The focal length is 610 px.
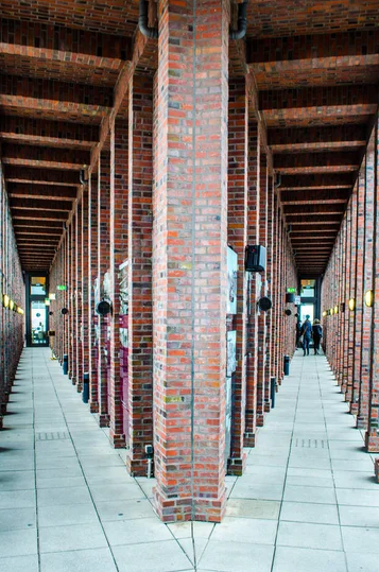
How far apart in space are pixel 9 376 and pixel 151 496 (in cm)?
977

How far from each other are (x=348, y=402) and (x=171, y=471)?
351 inches

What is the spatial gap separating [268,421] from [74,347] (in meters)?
8.07

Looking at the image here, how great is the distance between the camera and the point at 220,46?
5.82m

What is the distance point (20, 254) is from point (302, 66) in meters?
26.9

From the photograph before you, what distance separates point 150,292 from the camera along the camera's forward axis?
7488 mm

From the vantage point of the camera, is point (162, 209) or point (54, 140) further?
point (54, 140)

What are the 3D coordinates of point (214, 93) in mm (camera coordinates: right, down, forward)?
(246, -1856, 5854)

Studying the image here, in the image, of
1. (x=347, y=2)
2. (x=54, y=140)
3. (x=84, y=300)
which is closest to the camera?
(x=347, y=2)

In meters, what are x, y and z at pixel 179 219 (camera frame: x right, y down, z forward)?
(-0.09, -0.65, 5.86)

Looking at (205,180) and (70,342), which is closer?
(205,180)

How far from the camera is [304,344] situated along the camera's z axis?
29487 mm

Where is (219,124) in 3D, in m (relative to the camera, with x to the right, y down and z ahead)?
(0.29, -1.56, 5.87)

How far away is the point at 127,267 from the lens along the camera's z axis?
843 cm

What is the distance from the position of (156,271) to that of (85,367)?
7.74 meters

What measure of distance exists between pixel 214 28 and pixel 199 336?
9.74ft

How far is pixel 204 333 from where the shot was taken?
5875 millimetres

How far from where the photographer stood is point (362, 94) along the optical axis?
9247 mm

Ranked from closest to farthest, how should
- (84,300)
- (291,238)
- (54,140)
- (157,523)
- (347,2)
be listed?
1. (157,523)
2. (347,2)
3. (54,140)
4. (84,300)
5. (291,238)

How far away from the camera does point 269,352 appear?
40.7ft

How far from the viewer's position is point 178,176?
19.2 ft

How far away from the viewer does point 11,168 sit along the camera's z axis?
45.7 ft

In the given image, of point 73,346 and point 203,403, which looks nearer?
point 203,403
